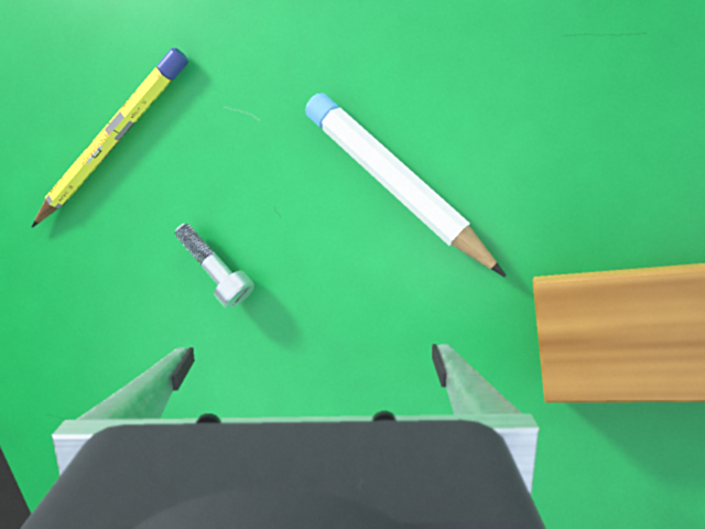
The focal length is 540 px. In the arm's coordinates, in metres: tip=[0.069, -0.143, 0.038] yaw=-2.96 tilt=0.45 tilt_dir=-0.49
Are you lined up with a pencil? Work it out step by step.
Pencil: pixel (399, 180)
Going straight down, the gripper lands at: (370, 326)
Error right in the picture: about 0.015 m
Error up in the picture: about 0.054 m
Picture right, in the arm's axes = (cos(yaw), sin(yaw)) = (cos(-2.96), sin(-2.96)) = (-0.984, -0.181)
Picture up, in the arm's axes = (-sin(yaw), cos(yaw)) = (0.181, -0.984)
Move = error right * picture right + error up * picture up = 0.015 * (-0.984, -0.181) + 0.054 * (0.181, -0.984) = (-0.005, -0.056) m
Goal = tip + move = (0.069, -0.143) + (-0.005, -0.056) = (0.064, -0.199) m
Length of the move = sqrt((-0.005)^2 + (-0.056)^2) = 0.056 m
Lined up (within 0.02 m)? 0.056 >= 0.02, so no
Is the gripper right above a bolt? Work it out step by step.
Bolt: pixel (217, 269)
Going straight down, the gripper lands at: (370, 326)
Error right in the picture: about -0.061 m
Error up in the picture: about 0.021 m
Picture right, in the arm's axes = (cos(yaw), sin(yaw)) = (cos(-2.96), sin(-2.96)) = (-0.984, -0.181)
Picture up, in the arm's axes = (-sin(yaw), cos(yaw)) = (0.181, -0.984)
Move = error right * picture right + error up * picture up = -0.061 * (-0.984, -0.181) + 0.021 * (0.181, -0.984) = (0.064, -0.010) m
Goal = tip + move = (0.069, -0.143) + (0.064, -0.010) = (0.133, -0.153) m
Length of the move = sqrt(0.064^2 + (-0.010)^2) = 0.065 m
Lined up (within 0.02 m)? 0.065 >= 0.02, so no
